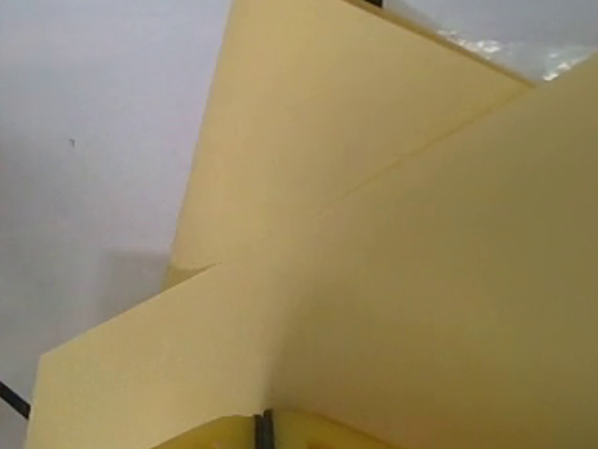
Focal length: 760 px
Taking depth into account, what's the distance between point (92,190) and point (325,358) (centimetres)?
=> 5.0
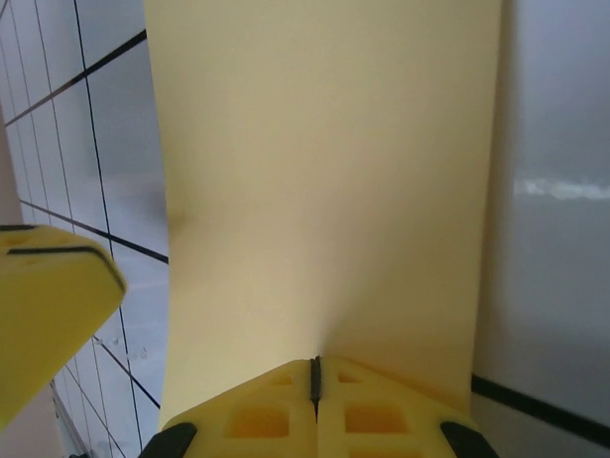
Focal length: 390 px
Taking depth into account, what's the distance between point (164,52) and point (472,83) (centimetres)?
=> 12.9
